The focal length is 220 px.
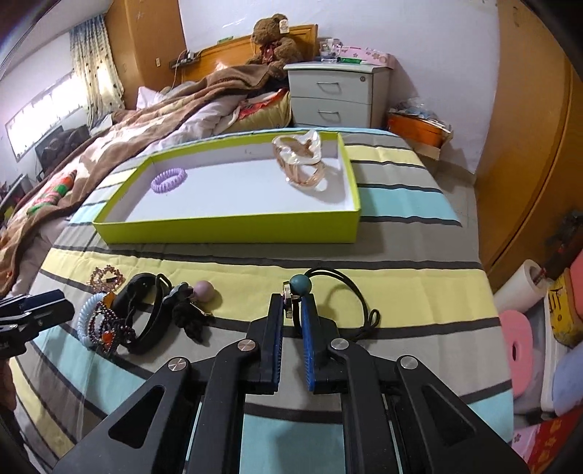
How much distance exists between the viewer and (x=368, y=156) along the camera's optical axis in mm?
260

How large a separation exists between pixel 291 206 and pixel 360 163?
0.374 feet

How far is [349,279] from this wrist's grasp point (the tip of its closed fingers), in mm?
46

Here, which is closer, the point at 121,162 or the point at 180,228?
the point at 180,228

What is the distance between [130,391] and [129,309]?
0.063m

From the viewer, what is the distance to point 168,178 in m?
0.273

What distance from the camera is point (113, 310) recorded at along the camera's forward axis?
12.8 centimetres

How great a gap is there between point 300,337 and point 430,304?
0.091 m

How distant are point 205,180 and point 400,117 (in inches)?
41.54

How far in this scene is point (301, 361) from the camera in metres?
0.118

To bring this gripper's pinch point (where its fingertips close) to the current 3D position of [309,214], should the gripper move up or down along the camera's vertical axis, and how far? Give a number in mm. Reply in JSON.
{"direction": "up", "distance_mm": 57}

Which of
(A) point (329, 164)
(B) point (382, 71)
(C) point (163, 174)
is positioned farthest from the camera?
(B) point (382, 71)

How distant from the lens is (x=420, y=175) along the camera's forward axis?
22.7 cm

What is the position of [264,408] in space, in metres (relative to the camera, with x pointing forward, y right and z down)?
(0.100, -0.014, 0.091)

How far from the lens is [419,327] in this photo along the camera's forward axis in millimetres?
120

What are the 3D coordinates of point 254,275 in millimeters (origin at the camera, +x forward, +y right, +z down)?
(160, -25, 22)

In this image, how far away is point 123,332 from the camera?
0.112m

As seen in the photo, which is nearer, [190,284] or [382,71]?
[190,284]

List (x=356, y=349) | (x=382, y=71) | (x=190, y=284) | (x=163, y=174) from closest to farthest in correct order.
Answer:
(x=356, y=349), (x=190, y=284), (x=163, y=174), (x=382, y=71)

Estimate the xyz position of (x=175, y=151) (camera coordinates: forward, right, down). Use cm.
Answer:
(27.0, -16.3, -13.2)

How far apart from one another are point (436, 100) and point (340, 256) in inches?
50.84

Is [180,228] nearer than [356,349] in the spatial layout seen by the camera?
No

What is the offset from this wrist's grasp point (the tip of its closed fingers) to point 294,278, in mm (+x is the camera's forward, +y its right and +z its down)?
(-6, 1, -18)

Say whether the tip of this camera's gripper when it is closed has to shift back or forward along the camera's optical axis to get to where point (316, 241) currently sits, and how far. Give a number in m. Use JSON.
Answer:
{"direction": "forward", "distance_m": 0.042}

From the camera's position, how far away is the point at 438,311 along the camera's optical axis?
124mm

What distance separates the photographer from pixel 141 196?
0.254 meters
